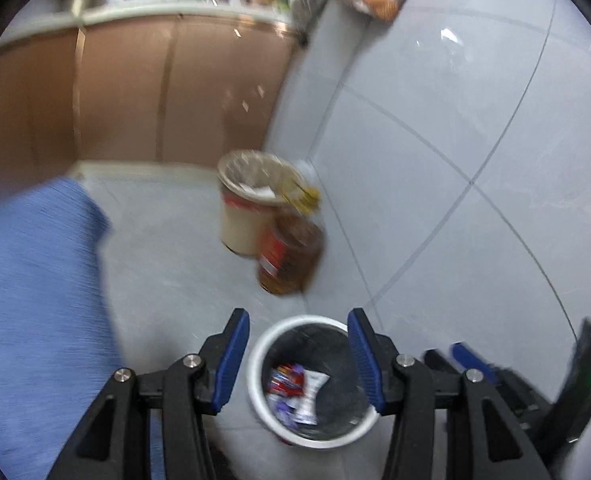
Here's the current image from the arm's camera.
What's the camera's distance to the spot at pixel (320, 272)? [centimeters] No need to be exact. It's roughly 71 cm from the lens.
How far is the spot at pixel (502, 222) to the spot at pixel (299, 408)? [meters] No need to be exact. About 0.51 m apart.
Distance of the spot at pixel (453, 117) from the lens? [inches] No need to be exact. I'd estimate 11 in.
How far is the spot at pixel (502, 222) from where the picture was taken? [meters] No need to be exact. The depth is 0.22 m.
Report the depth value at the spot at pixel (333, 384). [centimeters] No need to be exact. The spot at pixel (333, 384) sits about 46 cm away.
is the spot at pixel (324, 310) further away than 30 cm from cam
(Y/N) Y
